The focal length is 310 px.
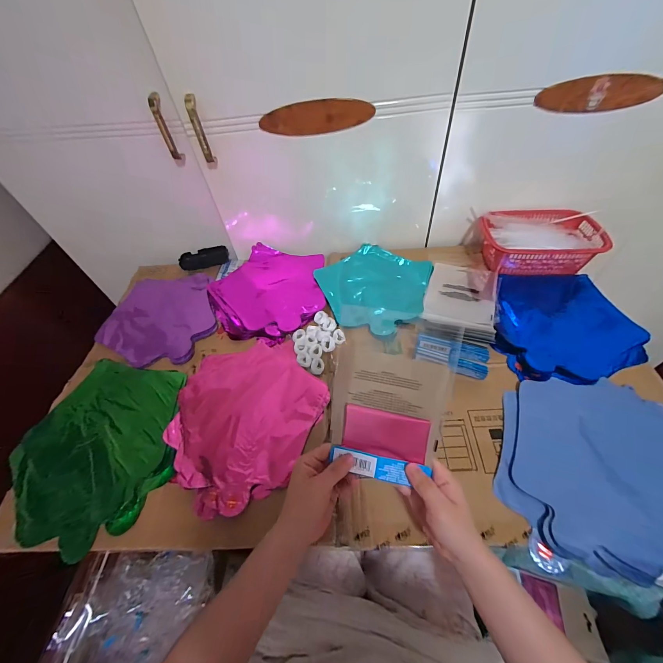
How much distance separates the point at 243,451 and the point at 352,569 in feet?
0.86

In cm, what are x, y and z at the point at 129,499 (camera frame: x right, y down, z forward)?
(-28.0, 23.2, 43.1)

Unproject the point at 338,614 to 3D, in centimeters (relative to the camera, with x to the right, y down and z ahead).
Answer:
(1.0, 41.1, 45.4)

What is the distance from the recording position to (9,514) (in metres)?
0.44

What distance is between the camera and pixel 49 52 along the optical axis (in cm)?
78.3

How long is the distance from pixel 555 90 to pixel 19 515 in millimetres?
1040

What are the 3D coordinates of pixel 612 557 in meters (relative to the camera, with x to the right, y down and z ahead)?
(0.330, 0.265, 0.366)

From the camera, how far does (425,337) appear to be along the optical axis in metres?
0.53

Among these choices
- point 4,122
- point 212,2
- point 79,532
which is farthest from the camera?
point 4,122

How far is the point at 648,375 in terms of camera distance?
51.3 cm

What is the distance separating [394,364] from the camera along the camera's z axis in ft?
1.75

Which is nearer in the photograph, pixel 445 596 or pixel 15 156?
pixel 445 596

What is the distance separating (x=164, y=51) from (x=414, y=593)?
89.2 centimetres

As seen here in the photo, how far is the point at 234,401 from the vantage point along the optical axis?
50.5 centimetres

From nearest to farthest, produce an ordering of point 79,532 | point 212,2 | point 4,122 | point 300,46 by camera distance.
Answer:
point 79,532 → point 212,2 → point 300,46 → point 4,122

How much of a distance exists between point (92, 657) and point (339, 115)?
1175 mm

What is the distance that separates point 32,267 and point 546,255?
1.23 m

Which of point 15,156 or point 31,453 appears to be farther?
point 15,156

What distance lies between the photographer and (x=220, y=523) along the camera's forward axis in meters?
0.42

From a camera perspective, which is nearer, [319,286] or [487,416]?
[487,416]

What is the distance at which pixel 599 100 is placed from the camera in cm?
51.1

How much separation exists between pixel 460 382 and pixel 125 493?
0.52 meters

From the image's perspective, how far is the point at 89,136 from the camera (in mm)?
889
